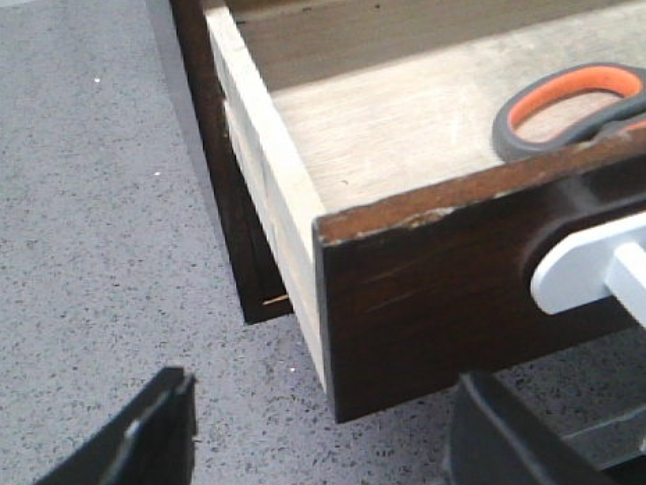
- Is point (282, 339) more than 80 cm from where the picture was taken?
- No
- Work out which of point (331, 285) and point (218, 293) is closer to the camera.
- Point (331, 285)
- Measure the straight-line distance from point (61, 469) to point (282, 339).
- 28.8 cm
